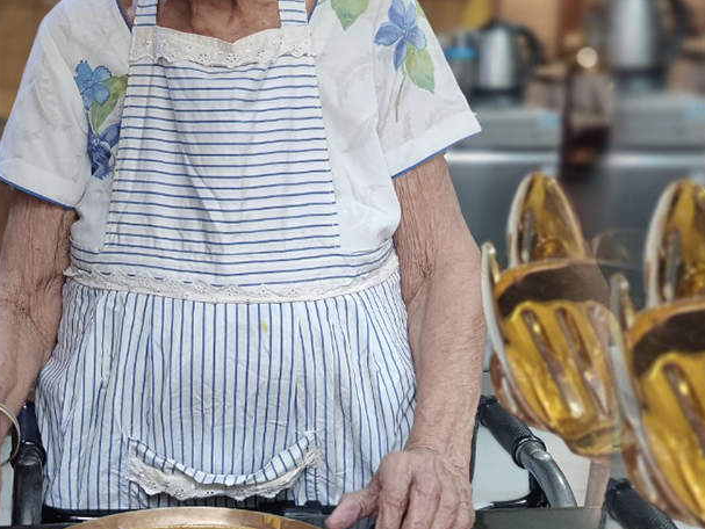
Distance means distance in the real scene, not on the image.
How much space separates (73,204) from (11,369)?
155 millimetres

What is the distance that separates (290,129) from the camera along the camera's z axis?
1.14m

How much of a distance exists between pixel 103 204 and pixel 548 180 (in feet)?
1.90

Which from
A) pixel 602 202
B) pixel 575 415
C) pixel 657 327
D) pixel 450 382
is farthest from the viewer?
pixel 602 202

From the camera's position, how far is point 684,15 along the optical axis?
264 centimetres

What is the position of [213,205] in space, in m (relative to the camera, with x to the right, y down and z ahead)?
(-0.12, -0.05, 1.13)

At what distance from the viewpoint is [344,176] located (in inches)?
45.2

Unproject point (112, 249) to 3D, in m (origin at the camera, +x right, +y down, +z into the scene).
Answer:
(-0.21, -0.01, 1.13)

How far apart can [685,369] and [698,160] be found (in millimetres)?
2555

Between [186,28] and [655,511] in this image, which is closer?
[655,511]

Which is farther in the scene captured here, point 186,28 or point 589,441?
point 186,28

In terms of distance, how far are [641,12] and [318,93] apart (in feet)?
5.05

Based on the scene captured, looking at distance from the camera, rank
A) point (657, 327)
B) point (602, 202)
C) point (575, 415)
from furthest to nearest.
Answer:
1. point (602, 202)
2. point (575, 415)
3. point (657, 327)

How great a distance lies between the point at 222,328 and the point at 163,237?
0.31 ft

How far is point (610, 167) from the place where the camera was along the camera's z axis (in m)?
2.27

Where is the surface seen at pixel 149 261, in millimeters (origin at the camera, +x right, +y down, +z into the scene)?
(-177, -2, 1127)

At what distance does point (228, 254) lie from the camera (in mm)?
1123

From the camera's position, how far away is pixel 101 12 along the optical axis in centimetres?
114

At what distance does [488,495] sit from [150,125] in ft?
1.41

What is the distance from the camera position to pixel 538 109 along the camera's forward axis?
6.27 ft

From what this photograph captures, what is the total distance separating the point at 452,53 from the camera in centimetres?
159

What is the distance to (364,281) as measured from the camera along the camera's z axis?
1.15m

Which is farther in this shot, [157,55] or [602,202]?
[602,202]
